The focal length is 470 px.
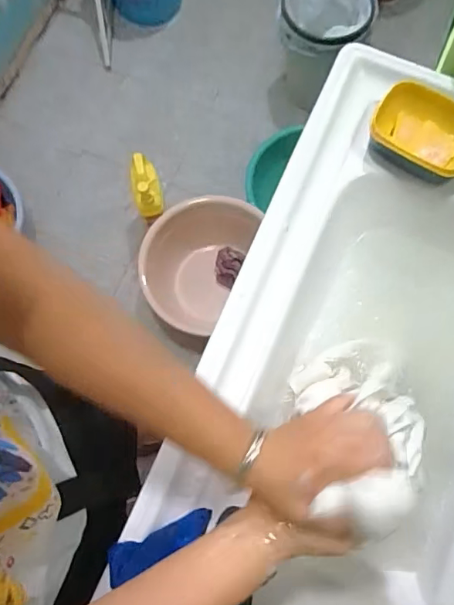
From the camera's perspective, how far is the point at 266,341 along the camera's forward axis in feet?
2.009

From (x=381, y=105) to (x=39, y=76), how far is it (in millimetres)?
1563

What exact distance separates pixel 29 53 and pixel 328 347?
169.9 centimetres

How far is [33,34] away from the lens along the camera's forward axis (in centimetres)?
187.4

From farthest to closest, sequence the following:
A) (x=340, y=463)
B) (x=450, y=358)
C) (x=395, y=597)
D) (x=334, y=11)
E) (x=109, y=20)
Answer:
(x=109, y=20), (x=334, y=11), (x=450, y=358), (x=395, y=597), (x=340, y=463)

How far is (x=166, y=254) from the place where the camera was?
4.951ft

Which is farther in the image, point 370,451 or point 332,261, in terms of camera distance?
point 332,261

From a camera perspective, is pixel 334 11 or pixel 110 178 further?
pixel 110 178

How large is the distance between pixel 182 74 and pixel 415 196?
1.300 m

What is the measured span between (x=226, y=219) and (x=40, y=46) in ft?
3.269

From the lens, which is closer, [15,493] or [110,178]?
[15,493]

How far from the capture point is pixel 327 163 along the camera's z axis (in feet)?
2.103

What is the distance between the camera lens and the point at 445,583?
45.8 centimetres

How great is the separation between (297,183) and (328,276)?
121mm

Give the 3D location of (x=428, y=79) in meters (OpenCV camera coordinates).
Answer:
(0.261, -0.273, 0.648)

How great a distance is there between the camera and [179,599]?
30.8 cm

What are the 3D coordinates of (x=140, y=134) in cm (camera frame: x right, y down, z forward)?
(-27.3, -53.1, 176.2)

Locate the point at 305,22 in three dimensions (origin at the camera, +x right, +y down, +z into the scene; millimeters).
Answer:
(234, -759, 1501)

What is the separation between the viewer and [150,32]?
1.855 metres

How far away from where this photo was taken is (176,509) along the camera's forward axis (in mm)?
493

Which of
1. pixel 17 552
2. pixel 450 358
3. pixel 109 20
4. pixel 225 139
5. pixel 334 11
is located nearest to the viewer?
pixel 17 552

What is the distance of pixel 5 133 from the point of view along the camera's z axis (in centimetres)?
183.4

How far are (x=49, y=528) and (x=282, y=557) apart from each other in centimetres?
20.5
